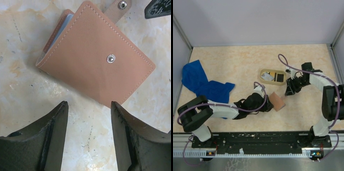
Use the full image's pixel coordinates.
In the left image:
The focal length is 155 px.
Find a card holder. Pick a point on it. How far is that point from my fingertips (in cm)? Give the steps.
Where the fingertips would meet: at (89, 105), depth ~ 14.9 cm
Card holder: at (96, 57), depth ~ 14.7 cm
Ahead = object depth - fingertip depth = 14.7 - 14.9 = -0.2 cm
Right of the fingertips ~ 0.7 cm
Down from the fingertips ~ -4.6 cm
Total distance = sqrt(ahead**2 + right**2 + down**2) = sqrt((-0.2)**2 + 0.7**2 + (-4.6)**2) = 4.7 cm
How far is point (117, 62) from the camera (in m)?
0.154
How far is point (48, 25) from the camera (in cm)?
16.5
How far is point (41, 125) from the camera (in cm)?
8.8
